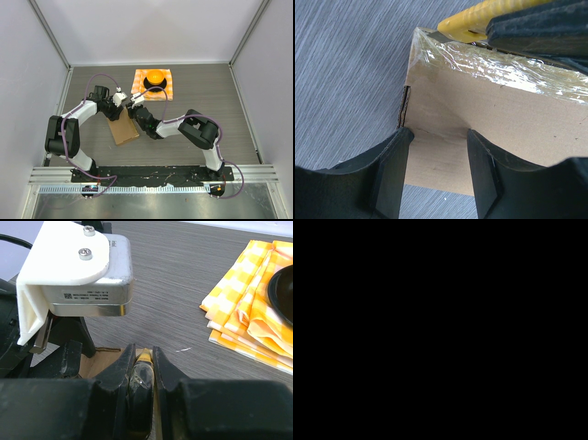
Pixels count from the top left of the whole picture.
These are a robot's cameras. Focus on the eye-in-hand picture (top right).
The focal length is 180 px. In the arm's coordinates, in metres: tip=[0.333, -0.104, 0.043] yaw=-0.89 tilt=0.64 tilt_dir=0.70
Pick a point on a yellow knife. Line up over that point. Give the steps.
Yellow knife: pixel (478, 18)
Spot straight below the gripper: (437, 132)
Error right in the image: about 0.017 m
Error up in the image: about 0.071 m
Image right, in the arm's axes = (cos(yaw), sin(yaw)) = (cos(-0.89), sin(-0.89)) = (0.629, -0.777)
Image up, in the arm's axes = (-sin(yaw), cos(yaw)) = (0.777, 0.629)
Move = error right * image right + error up * image up = 0.017 * (0.629, -0.777) + 0.071 * (0.777, 0.629) = (0.066, 0.031) m
Goal = tip + move = (0.333, -0.104) + (0.066, 0.031) = (0.399, -0.073) m
Length of the move = sqrt(0.066^2 + 0.031^2) = 0.073 m
Lined up before moving (within 0.02 m)? 0.073 >= 0.02, so no
